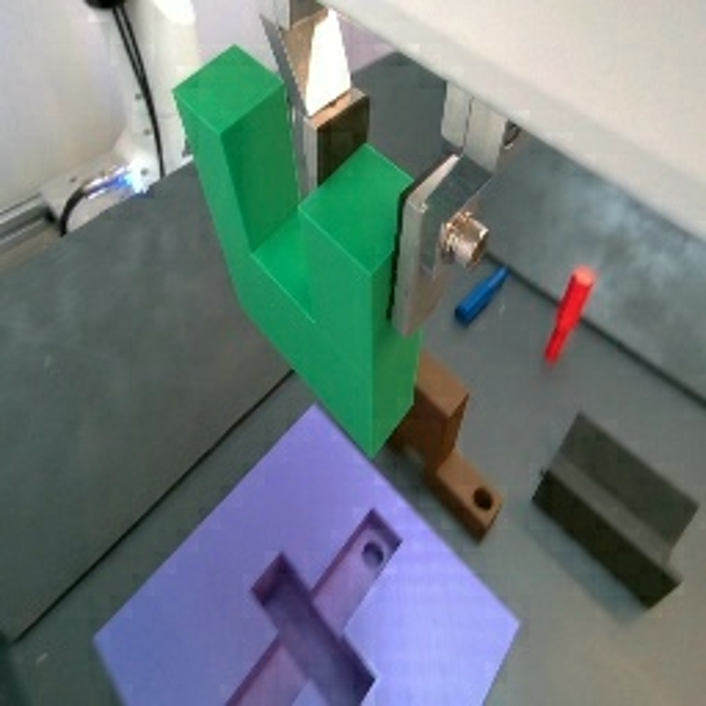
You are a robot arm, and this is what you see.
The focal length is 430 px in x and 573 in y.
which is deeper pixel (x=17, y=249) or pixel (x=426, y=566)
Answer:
pixel (x=17, y=249)
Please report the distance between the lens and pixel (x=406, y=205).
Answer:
approx. 0.111 m
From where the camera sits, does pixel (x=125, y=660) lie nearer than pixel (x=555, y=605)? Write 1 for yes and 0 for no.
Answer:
1
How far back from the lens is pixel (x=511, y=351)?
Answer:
approx. 0.551 m
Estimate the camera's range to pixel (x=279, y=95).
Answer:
approx. 0.162 m
